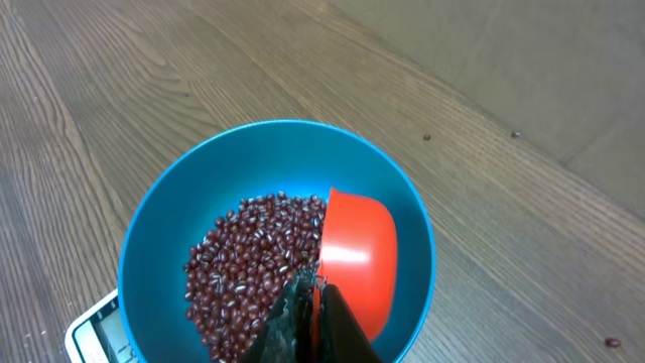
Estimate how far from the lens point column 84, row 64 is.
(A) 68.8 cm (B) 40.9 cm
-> (B)
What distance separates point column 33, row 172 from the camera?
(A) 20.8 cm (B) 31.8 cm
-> (B)
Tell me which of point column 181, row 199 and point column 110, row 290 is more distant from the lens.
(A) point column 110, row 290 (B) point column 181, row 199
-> (A)
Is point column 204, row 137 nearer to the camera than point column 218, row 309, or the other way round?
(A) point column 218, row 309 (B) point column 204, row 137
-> (A)
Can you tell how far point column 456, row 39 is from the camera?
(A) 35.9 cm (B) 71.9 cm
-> (A)
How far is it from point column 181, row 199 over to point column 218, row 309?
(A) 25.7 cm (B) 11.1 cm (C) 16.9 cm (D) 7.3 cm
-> (D)
